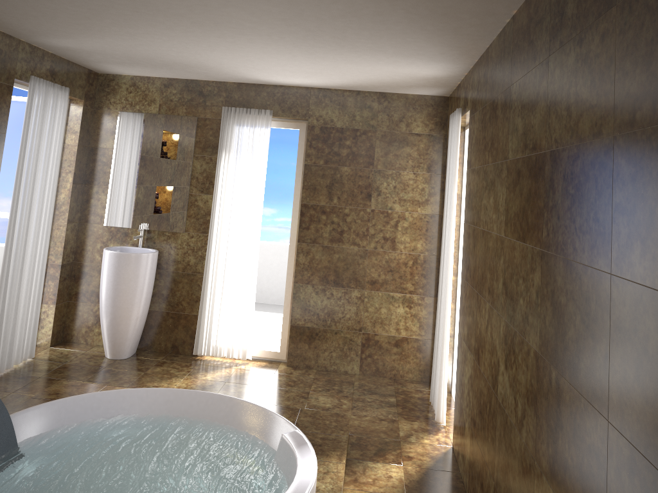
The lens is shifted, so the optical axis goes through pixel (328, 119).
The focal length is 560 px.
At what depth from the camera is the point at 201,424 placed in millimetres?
3408

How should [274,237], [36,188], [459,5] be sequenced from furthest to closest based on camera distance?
[274,237] > [36,188] > [459,5]

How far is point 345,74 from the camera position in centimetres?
448

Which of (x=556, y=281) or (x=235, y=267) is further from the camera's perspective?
(x=235, y=267)

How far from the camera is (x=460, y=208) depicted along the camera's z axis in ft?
15.5

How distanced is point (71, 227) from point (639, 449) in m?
4.91

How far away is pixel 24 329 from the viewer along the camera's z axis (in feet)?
14.3

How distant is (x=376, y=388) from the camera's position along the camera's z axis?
453 centimetres

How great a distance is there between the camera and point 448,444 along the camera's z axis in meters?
3.60

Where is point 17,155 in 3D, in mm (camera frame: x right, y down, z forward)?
(-2821, 327, 5022)

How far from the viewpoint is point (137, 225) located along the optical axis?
513cm

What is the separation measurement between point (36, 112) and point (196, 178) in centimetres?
145

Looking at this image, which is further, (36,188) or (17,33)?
(36,188)

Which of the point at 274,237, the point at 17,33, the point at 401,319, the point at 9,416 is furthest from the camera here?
the point at 274,237

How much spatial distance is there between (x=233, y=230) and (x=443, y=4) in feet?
10.4

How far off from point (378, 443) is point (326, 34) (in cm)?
261

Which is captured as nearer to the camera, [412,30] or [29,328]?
[412,30]

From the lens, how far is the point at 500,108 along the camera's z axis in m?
2.86

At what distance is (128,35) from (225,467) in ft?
8.80

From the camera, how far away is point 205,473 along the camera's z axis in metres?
2.85

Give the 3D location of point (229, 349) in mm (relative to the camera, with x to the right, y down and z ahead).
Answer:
(-872, 2028, 4879)

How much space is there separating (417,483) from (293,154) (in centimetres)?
1817

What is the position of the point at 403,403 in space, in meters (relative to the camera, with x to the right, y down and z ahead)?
(0.57, 2.18, 4.24)
